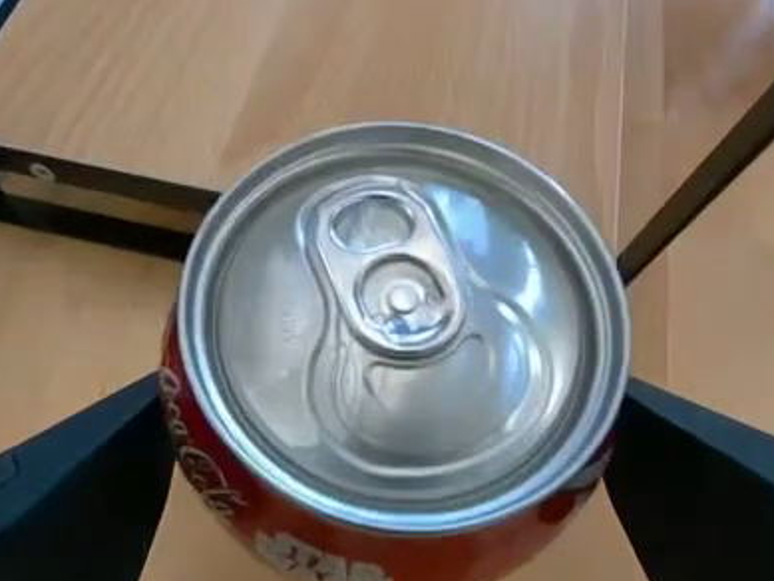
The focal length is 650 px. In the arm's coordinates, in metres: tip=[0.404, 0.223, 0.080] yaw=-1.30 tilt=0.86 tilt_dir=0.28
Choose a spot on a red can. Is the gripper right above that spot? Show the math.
Red can: at (398, 363)
Where the gripper would land: (379, 398)
Error right in the picture ≈ 0.000 m
Error up in the picture ≈ -0.008 m, after correcting for the viewing angle (in raw pixels, the point is above the landing spot)
Picture right, in the arm's axes = (cos(yaw), sin(yaw)) = (cos(-1.30), sin(-1.30)) = (0.267, -0.964)
Picture up, in the arm's axes = (-sin(yaw), cos(yaw)) = (0.964, 0.267)
Move = error right × picture right + error up × picture up = 0.000 × (0.267, -0.964) + (-0.008) × (0.964, 0.267) = (-0.008, -0.002) m
Goal = tip + move = (0.404, 0.223) + (-0.008, -0.002) = (0.396, 0.221) m
Length of the move = √((-0.008)² + (-0.002)²) = 0.008 m
Lined up (within 0.02 m)? 0.008 < 0.02, so yes
